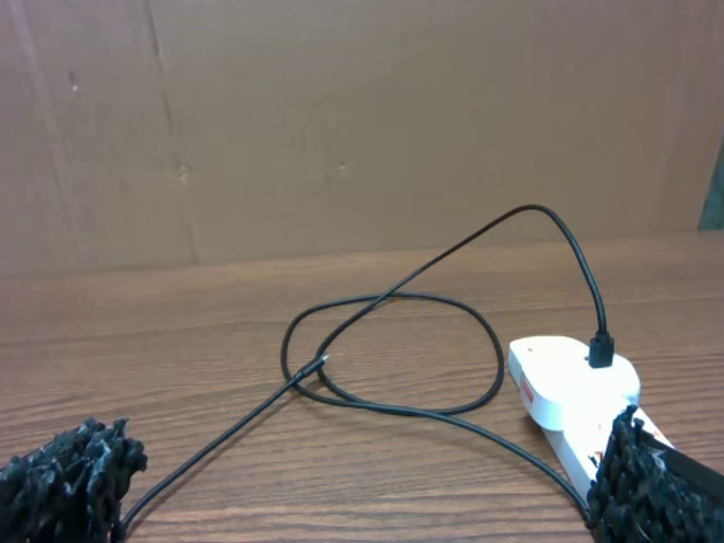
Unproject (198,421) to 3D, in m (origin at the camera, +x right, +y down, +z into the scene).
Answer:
(-0.122, 0.112, 0.366)

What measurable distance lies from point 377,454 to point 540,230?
1.369ft

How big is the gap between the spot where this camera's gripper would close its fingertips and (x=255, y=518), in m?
0.23

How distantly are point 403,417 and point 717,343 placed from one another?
286mm

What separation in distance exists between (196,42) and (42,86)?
18.1 centimetres

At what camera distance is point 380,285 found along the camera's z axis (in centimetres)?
54.6

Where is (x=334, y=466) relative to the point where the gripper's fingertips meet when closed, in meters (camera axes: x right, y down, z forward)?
(-0.019, 0.094, 0.227)

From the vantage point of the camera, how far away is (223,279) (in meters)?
0.59

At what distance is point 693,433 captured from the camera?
0.33m

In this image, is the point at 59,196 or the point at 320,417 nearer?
the point at 320,417

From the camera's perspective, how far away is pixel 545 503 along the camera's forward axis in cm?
28.6

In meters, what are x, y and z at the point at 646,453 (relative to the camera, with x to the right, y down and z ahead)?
(0.047, 0.030, 0.080)

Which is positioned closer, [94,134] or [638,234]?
[94,134]

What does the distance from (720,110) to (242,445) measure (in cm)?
65.3

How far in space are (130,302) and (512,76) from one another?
503mm

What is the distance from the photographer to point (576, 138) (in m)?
0.59

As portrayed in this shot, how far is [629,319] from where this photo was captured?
0.46 m

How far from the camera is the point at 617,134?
590mm

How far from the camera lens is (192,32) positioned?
0.53m

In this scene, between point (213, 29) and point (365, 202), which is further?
point (365, 202)

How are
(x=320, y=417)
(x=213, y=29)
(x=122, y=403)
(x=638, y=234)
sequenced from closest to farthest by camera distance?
1. (x=320, y=417)
2. (x=122, y=403)
3. (x=213, y=29)
4. (x=638, y=234)

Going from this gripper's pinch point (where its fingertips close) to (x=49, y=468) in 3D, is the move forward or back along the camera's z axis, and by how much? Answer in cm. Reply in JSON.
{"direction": "back", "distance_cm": 2.1}

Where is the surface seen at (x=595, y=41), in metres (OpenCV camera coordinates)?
(0.263, -0.260, 0.545)

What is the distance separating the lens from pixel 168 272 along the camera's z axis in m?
0.61

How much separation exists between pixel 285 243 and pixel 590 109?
405mm

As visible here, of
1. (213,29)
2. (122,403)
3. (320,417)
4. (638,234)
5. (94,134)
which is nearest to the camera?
(320,417)

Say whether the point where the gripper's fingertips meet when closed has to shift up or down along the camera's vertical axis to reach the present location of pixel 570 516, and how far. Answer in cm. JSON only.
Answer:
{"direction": "down", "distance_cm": 10.6}
